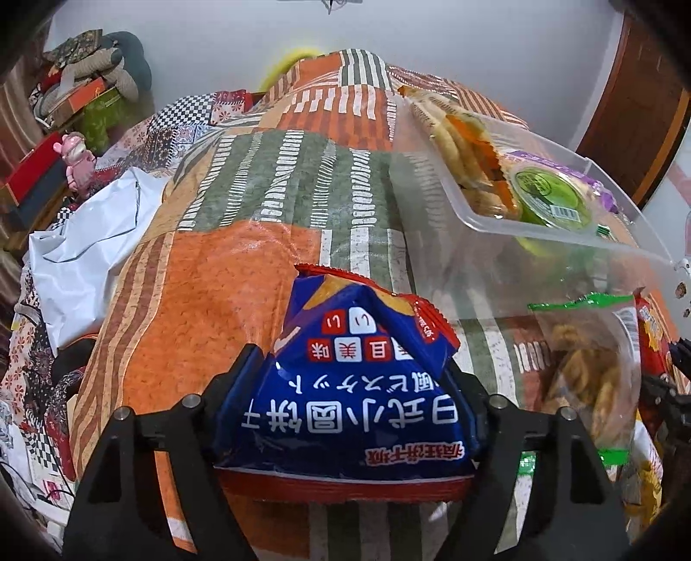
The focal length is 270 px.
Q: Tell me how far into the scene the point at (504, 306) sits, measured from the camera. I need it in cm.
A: 12.2 cm
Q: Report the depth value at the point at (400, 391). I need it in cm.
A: 7.2 cm
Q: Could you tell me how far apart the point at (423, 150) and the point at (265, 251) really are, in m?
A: 0.105 m
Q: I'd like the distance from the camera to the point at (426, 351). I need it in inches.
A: 3.2 in
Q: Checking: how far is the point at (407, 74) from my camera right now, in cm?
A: 49.4 cm
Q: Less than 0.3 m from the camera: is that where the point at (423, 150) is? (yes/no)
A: Yes
